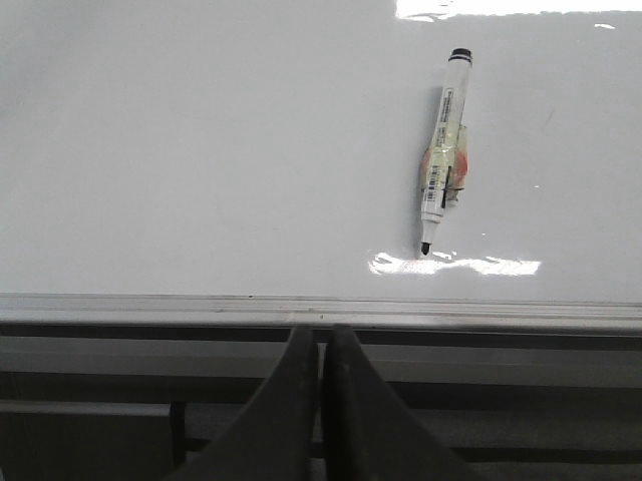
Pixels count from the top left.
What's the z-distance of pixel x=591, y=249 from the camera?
12.8 in
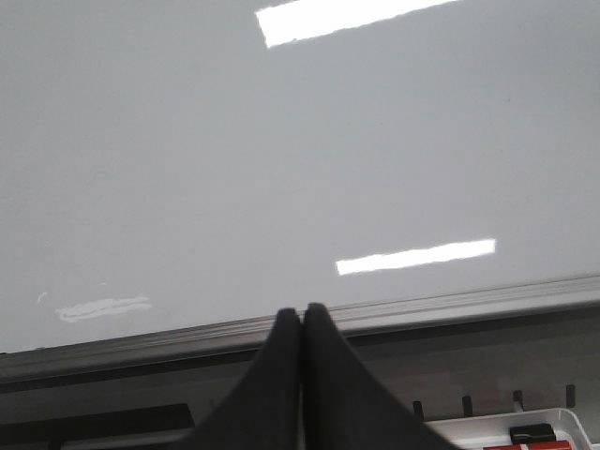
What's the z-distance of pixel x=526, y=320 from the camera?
12.0 in
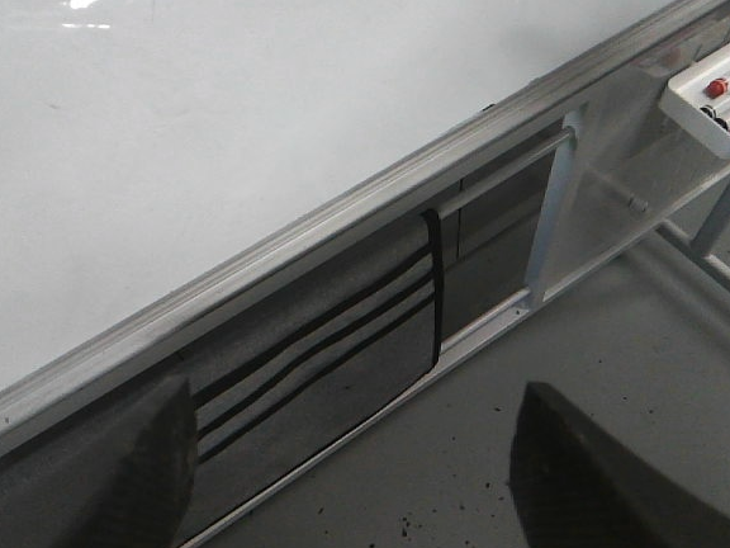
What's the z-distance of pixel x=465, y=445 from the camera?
43.0 in
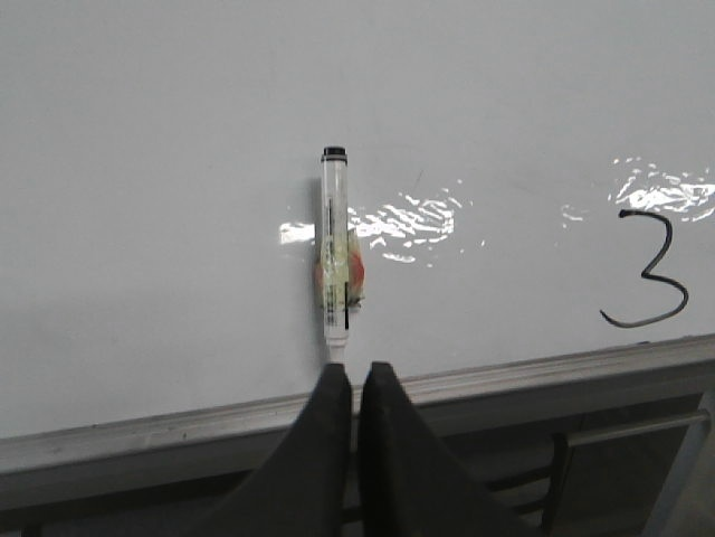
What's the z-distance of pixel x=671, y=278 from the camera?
15.0 in
